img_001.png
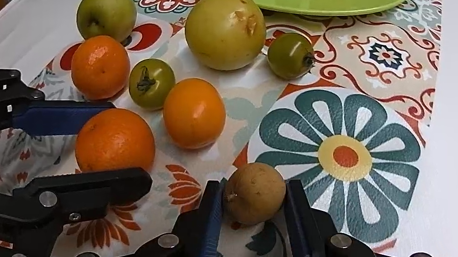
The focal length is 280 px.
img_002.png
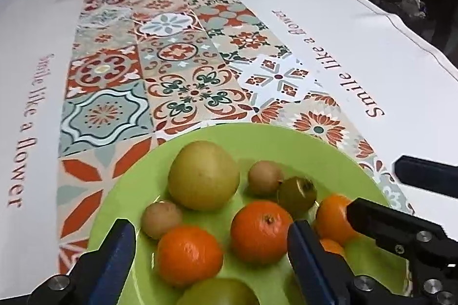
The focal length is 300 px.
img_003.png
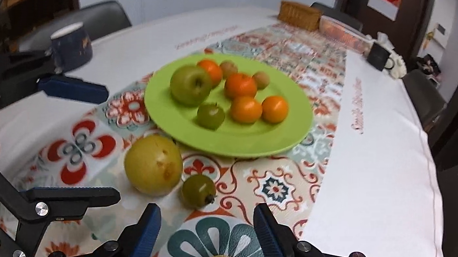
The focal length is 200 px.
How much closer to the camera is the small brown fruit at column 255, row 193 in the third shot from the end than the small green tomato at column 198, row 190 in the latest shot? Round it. 2 inches
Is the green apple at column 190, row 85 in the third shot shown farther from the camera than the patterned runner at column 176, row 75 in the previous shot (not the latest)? no
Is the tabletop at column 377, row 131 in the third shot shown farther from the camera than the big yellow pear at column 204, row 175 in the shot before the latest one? yes
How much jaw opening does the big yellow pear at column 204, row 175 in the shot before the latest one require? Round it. around 2 inches
